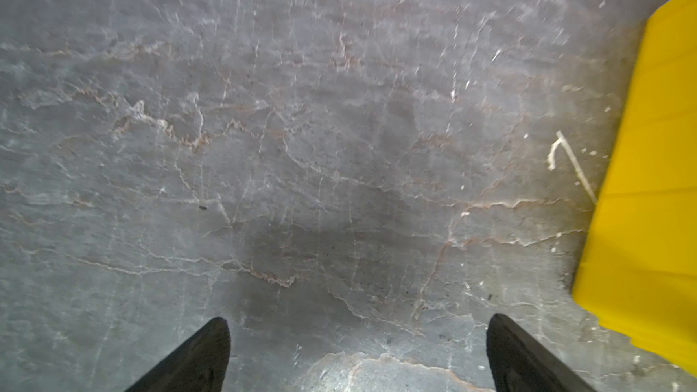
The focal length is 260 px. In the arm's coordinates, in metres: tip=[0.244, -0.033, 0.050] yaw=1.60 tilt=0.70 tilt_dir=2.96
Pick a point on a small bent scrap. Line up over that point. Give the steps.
Small bent scrap: at (582, 176)
Where the gripper would land: (341, 315)
Error right in the image: about 0.155 m
Error up in the image: about 0.074 m
Image right, in the arm's axes = (cos(yaw), sin(yaw)) = (cos(1.60), sin(1.60)) = (-0.029, 1.000)
Image up, in the arm's axes = (-sin(yaw), cos(yaw)) = (-1.000, -0.029)
Move = error right * image right + error up * image up = 0.155 * (-0.029, 1.000) + 0.074 * (-1.000, -0.029) = (-0.078, 0.153) m
New position = tip + move = (0.244, -0.033) + (-0.078, 0.153) = (0.166, 0.120) m
Distance to move = sqrt((-0.078)^2 + 0.153^2) = 0.172 m
Lined up already (within 0.02 m)? 0.172 >= 0.02, so no
